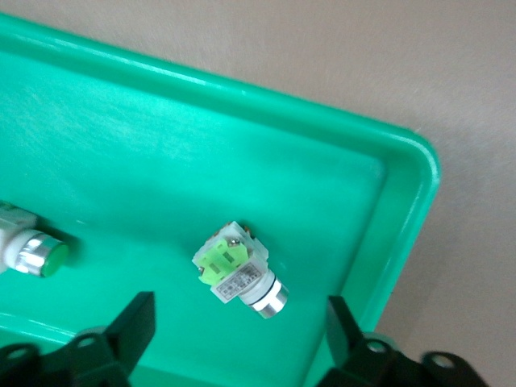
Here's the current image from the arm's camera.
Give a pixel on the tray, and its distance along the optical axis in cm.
(161, 145), 20.0 cm
